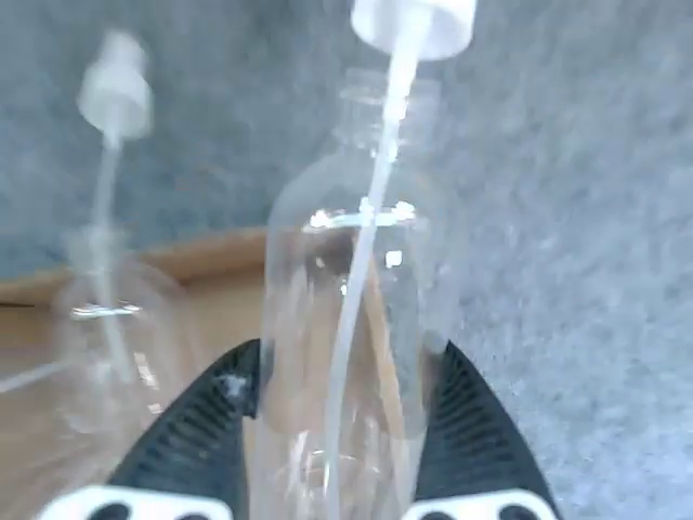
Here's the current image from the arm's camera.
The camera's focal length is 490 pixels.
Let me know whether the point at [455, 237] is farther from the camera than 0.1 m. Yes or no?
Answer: Yes.
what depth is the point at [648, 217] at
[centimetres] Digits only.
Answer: 18.9
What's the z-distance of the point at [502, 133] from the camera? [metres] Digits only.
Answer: 0.198
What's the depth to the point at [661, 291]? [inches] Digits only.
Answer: 7.3
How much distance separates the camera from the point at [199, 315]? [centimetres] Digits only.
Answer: 20.8
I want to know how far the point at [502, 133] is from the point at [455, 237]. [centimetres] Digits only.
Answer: 4.7
